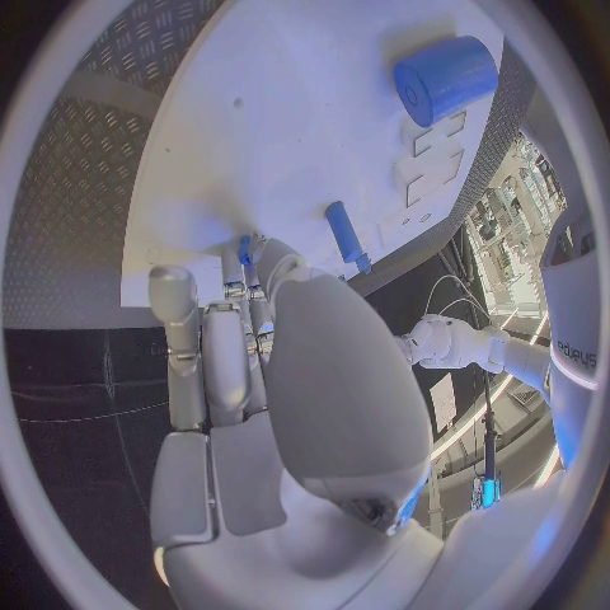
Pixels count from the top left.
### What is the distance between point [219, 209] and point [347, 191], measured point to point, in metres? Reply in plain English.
The distance separating point [219, 209] and point [347, 191] is roughly 0.102 metres.

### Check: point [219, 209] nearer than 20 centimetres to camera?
Yes.

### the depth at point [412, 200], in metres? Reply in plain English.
Point [412, 200] sits 0.136 metres from the camera.

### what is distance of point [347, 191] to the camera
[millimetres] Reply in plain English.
Point [347, 191] lies at roughly 130 millimetres from the camera.

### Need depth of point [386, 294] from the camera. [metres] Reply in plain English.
The depth of point [386, 294] is 0.748 metres.

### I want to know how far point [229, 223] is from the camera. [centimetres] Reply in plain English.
Looking through the camera, point [229, 223] is about 11.4 centimetres away.

